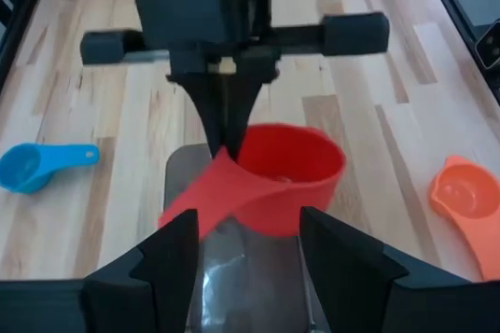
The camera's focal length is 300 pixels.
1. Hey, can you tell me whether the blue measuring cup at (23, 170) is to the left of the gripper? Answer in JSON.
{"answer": true}
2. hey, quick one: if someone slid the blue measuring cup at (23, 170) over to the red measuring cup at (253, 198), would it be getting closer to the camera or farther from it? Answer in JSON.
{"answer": "closer"}
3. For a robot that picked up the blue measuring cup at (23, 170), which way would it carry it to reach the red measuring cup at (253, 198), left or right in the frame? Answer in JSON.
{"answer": "right"}
